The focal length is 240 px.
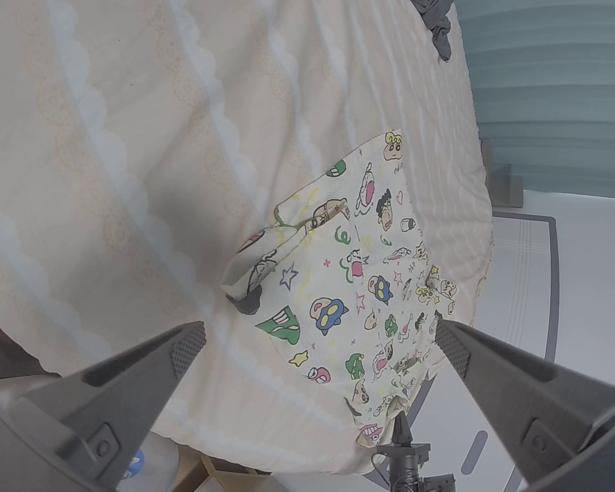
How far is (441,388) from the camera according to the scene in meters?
0.775

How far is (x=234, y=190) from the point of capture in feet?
0.556

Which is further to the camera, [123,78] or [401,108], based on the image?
[401,108]

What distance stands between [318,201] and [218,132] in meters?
0.112

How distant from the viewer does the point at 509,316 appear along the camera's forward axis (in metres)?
0.815

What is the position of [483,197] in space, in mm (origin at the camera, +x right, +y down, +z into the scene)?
(675, -168, 782)

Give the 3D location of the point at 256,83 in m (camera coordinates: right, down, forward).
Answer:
(-0.041, -0.124, 0.159)

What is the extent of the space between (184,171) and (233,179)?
36 millimetres

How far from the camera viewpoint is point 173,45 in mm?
111

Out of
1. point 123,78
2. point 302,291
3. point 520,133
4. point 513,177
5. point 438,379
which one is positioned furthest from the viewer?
point 513,177

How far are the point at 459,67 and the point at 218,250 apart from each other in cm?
100.0

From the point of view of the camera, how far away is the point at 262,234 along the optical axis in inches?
7.34

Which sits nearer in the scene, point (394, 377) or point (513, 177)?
point (394, 377)

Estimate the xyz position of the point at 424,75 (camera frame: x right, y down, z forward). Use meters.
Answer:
(0.244, -0.348, 0.392)

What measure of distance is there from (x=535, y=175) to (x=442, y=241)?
1.408 meters

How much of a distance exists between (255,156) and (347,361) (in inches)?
10.79

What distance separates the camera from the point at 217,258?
0.562ft

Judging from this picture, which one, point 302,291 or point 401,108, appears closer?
point 302,291

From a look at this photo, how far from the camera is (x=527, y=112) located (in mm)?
910

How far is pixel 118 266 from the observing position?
0.408 feet

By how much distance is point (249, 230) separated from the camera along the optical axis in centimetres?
18.4

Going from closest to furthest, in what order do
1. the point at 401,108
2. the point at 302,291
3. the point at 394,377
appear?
1. the point at 302,291
2. the point at 401,108
3. the point at 394,377

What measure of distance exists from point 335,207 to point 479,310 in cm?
102.5
